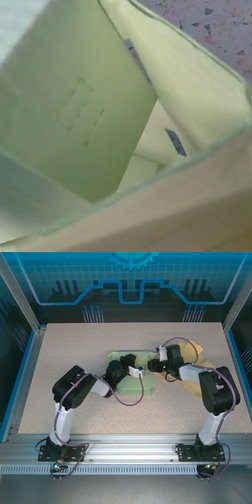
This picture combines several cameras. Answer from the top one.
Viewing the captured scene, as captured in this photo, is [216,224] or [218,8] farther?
[218,8]

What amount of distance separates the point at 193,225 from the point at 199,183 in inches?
0.58

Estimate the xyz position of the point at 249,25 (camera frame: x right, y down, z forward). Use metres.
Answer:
(0.057, -0.047, 0.151)

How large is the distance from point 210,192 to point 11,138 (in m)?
0.041

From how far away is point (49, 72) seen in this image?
76 millimetres

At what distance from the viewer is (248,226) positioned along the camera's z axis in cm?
8.0

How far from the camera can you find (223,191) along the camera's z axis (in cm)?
6.2

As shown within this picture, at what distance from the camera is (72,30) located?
77 mm

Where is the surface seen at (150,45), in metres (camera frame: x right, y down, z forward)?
(0.006, -0.021, 0.087)

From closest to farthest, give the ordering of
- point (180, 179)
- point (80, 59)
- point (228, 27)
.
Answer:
point (180, 179), point (80, 59), point (228, 27)

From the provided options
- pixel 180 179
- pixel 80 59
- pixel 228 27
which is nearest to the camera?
pixel 180 179

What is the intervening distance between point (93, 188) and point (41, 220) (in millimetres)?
92

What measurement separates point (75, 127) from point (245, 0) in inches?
4.58

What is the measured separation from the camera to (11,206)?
18.2 cm

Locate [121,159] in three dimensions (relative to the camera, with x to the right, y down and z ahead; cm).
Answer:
(-0.1, 0.9, 9.8)

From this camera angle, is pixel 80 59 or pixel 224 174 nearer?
pixel 224 174

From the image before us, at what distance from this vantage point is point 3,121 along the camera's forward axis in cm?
7.1

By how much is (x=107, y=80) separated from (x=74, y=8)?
0.77 inches

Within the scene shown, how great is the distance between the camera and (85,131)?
8.6cm

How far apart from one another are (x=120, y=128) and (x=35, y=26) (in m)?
0.035

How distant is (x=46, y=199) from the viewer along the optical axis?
0.174m

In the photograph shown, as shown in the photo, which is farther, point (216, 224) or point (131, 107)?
point (131, 107)

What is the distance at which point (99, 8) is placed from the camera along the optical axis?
0.265ft
